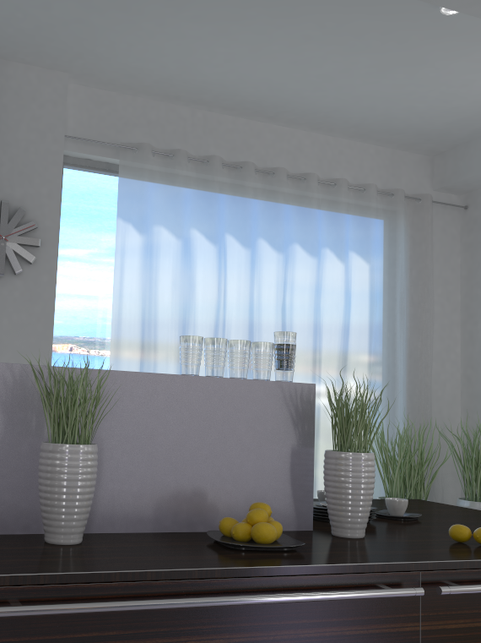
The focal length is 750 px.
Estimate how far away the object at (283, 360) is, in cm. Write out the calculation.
Edges: (285, 343), (283, 380)
Real span ≈ 11.8 cm
Span in pixels = √((285 − 283)² + (380 − 343)²) = 37 px
Distance = focal length × real span ÷ span in pixels = 750 × 11.8 ÷ 37 = 239.2 cm
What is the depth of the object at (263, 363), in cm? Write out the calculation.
Edges: (262, 341), (261, 379)
Real span ≈ 11.8 cm
Span in pixels = √((262 − 261)² + (379 − 341)²) = 38 px
Distance = focal length × real span ÷ span in pixels = 750 × 11.8 ÷ 38 = 232.9 cm
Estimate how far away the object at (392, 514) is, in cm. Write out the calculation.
Edges: (376, 509), (421, 516)
Real span ≈ 16.3 cm
Span in pixels = √((421 − 376)² + (516 − 509)²) = 46 px
Distance = focal length × real span ÷ span in pixels = 750 × 16.3 ÷ 46 = 265.8 cm
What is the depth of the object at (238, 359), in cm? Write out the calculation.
Edges: (239, 339), (237, 378)
Real span ≈ 11.9 cm
Span in pixels = √((239 − 237)² + (378 − 339)²) = 39 px
Distance = focal length × real span ÷ span in pixels = 750 × 11.9 ÷ 39 = 228.8 cm
